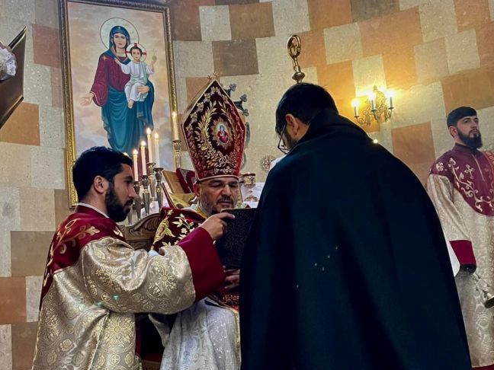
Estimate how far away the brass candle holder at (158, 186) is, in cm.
481.4
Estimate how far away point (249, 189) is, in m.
5.102
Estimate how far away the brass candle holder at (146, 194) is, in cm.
498.4
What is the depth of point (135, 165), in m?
5.840
